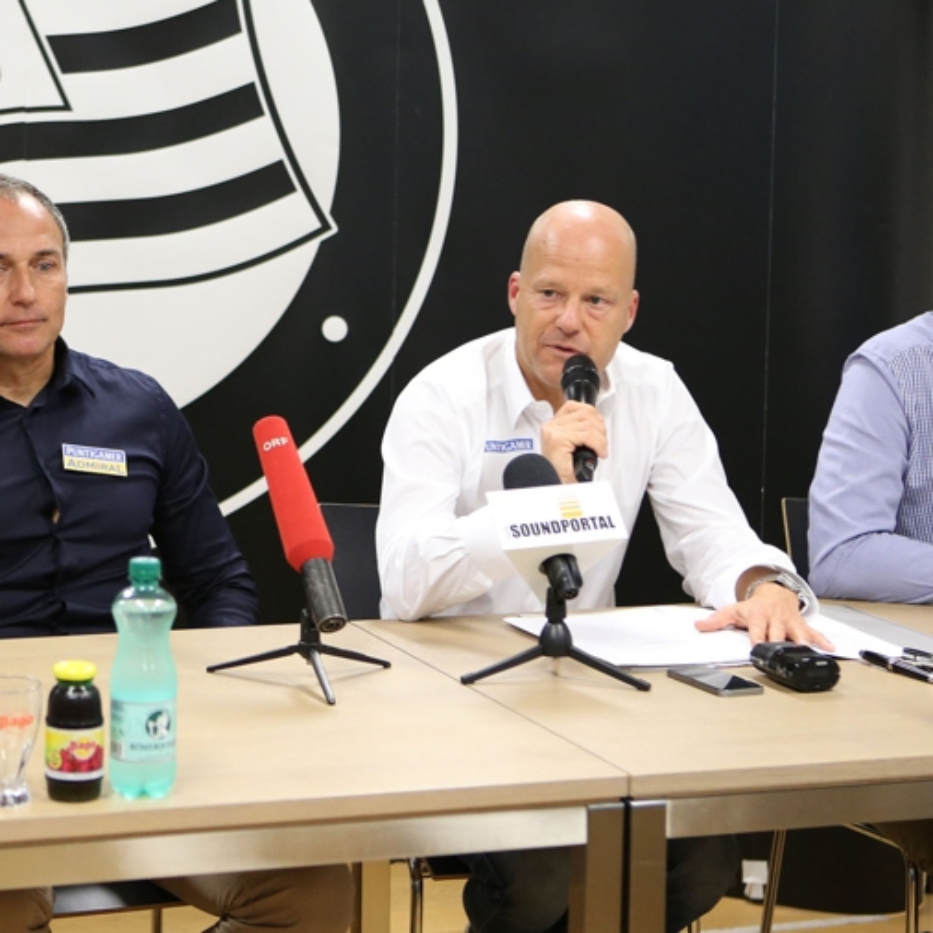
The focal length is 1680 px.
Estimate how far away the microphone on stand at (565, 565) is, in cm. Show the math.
Edge pixels: (514, 457), (577, 595)
Real size ≈ 20.3 cm
Size in the image = √((577 - 514)² + (595 - 457)²) = 152 px
Distance from the camera = focal length × real size / size in the image = 1680 × 20.3 / 152 = 224.4 cm
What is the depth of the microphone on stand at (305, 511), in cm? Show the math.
Edge pixels: (265, 417), (337, 631)
Real size ≈ 28.4 cm
Size in the image = √((337 - 265)² + (631 - 417)²) = 226 px
Distance from the camera = focal length × real size / size in the image = 1680 × 28.4 / 226 = 211.1 cm
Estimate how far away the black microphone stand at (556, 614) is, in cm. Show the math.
Edge pixels: (460, 681), (648, 681)
Real size ≈ 25.3 cm
Size in the image = 648 - 460 = 188 px
Distance from the camera = focal length × real size / size in the image = 1680 × 25.3 / 188 = 226.1 cm
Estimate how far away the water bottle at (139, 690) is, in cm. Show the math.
Edge pixels: (143, 555), (143, 798)
Real size ≈ 25.5 cm
Size in the image = 798 - 555 = 243 px
Distance from the camera = focal length × real size / size in the image = 1680 × 25.5 / 243 = 176.3 cm
